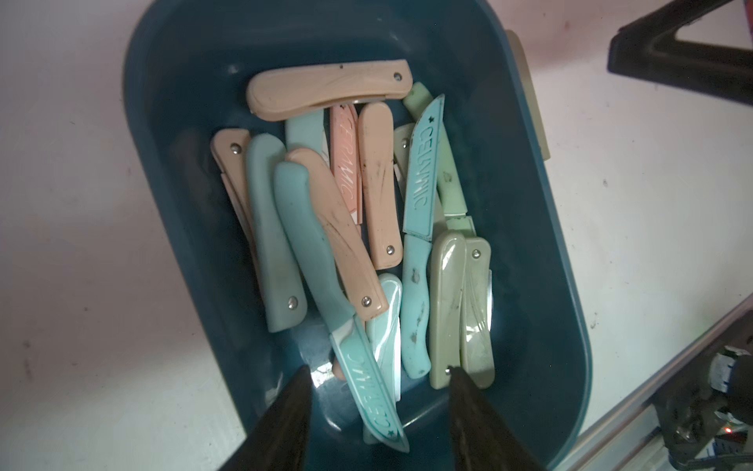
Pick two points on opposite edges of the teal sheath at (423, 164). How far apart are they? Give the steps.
Actual size ≈ 7.7 cm
Edge pixels: (417, 235), (428, 105)
Size in the image = √((428 - 417)² + (235 - 105)²) = 130 px
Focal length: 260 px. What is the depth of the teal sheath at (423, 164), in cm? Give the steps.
Depth = focal length × actual size / size in the image = 260 × 7.7 / 130 = 15.4 cm
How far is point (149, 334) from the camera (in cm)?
13.6
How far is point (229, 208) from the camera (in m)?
0.140
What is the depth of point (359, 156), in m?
0.165
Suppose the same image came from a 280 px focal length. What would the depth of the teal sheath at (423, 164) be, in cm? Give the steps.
Depth = focal length × actual size / size in the image = 280 × 7.7 / 130 = 16.6 cm
